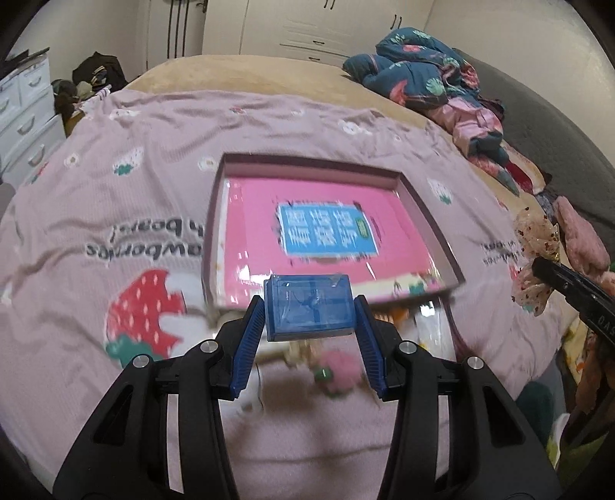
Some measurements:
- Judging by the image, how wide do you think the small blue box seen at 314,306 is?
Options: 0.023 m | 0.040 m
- 0.040 m
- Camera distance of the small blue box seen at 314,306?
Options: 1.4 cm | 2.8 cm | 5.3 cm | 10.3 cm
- 10.3 cm
